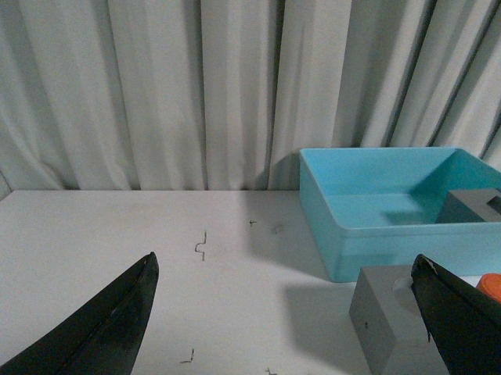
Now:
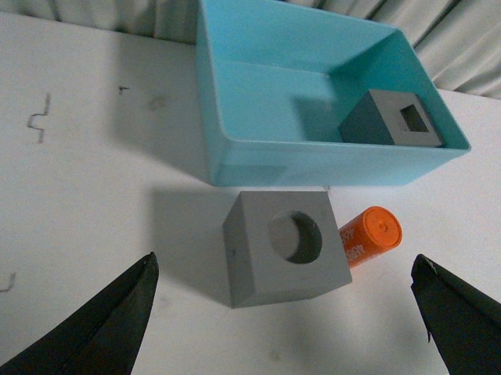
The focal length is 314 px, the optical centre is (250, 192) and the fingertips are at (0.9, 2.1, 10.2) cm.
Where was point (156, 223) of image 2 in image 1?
[292, 312]
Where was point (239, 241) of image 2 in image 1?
[369, 309]
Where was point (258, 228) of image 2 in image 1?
[384, 291]
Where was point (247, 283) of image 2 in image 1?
[386, 338]
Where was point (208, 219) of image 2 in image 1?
[335, 307]
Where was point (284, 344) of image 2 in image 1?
out of view
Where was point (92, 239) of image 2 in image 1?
[244, 323]
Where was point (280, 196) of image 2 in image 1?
[397, 268]
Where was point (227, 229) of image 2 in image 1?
[353, 311]
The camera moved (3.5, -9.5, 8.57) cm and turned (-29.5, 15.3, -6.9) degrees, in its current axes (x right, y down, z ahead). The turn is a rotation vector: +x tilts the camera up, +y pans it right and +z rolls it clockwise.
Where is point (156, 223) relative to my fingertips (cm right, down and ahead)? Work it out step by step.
Same point in image 1: (292, 312)
Lens distortion: small
Corrected for the turn = (292, 312) rotated by (29.5, -15.3, 6.9) degrees = (202, 143)
Parallax in y = 143 − 223 = -80 px
Pixels from centre = 143 − 192 = -49 px
Depth = (focal length × move down − pixels from centre × move ahead) ÷ parallax = (314 × (-9.5) − (-49) × 8.57) ÷ (-80) = (-2983 − (-419.93)) ÷ (-80) = -2563.07 ÷ (-80) = 32.0 cm
Right of the camera ≈ -9.7 cm
Down from the camera ≈ 3.3 cm
Offset = (right, down, depth) − fingertips = (-9.7, 3.3, 32.0) − (0.9, 2.1, 10.2) = (-10.6, 1.2, 21.8) cm
If I closed now, would that point be between the fingertips? no
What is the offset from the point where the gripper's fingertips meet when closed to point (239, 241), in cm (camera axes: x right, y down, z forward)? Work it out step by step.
Same point in image 1: (369, 309)
Lens distortion: small
Corrected for the turn = (369, 309) rotated by (29.5, -15.3, 6.9) degrees = (271, 147)
Parallax in y = 147 − 241 = -94 px
Pixels from centre = 147 − 192 = -45 px
Depth = (focal length × move down − pixels from centre × move ahead) ÷ parallax = (314 × (-9.5) − (-45) × 8.57) ÷ (-94) = (-2983 − (-385.65)) ÷ (-94) = -2597.35 ÷ (-94) = 27.6 cm
Right of the camera = (x − centre x) × depth ÷ focal length = (239 − 250) × 27.6 ÷ 314 = -1.0 cm
Down from the camera = (y − centre y) × depth ÷ focal length = (241 − 192) × 27.6 ÷ 314 = 4.3 cm
Offset = (right, down, depth) − fingertips = (-1.0, 4.3, 27.6) − (0.9, 2.1, 10.2) = (-1.9, 2.2, 17.4) cm
If I closed now, would that point be between the fingertips? no
